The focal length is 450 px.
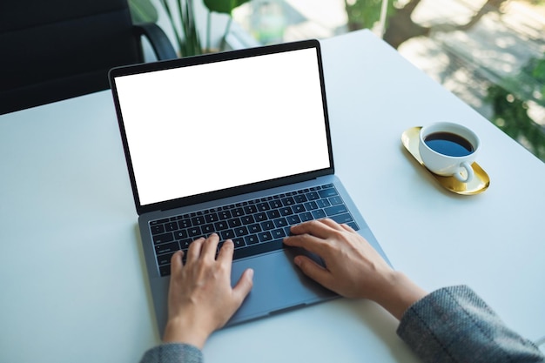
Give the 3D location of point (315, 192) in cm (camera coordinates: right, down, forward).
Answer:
(8, 2, 79)

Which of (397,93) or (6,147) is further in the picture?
(397,93)

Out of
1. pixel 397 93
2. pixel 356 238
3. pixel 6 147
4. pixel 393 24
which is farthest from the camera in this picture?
pixel 393 24

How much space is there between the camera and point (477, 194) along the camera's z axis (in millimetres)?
821

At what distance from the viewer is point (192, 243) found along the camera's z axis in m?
0.68

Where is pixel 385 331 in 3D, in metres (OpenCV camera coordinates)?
(0.16, 0.21, 0.62)

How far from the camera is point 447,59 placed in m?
1.71

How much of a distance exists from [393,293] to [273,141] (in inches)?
12.9

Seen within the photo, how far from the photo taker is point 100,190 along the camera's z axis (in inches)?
31.8

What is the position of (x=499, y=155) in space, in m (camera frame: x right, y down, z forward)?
(0.46, -0.05, 0.91)

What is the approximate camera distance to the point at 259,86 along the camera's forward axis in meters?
0.77

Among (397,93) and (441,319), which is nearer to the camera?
(441,319)

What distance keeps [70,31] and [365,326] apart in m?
1.05

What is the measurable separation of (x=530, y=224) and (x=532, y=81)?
0.82m

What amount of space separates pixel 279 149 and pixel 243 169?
7cm

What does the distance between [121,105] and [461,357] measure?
0.61m

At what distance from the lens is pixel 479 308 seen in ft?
1.96

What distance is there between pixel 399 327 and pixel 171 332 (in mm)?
301

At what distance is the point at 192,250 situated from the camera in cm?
67

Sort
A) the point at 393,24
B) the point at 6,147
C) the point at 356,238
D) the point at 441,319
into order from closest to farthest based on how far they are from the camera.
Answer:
the point at 441,319 < the point at 356,238 < the point at 6,147 < the point at 393,24

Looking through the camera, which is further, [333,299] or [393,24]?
[393,24]

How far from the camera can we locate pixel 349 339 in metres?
0.60

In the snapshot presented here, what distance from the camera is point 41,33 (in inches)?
45.2
